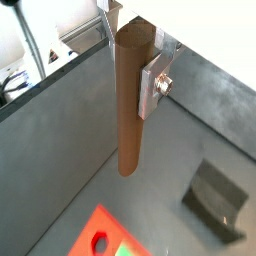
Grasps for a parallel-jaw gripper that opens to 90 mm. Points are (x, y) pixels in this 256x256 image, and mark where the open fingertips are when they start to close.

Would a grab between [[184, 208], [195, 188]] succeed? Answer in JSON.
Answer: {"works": false, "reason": "off_balance"}

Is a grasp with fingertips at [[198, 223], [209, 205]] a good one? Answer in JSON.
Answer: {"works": true}

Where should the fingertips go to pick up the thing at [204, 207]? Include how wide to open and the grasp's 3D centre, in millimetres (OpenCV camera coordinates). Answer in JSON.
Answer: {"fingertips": [[206, 232], [212, 208]], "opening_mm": 48, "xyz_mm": [196, 159, 360]}

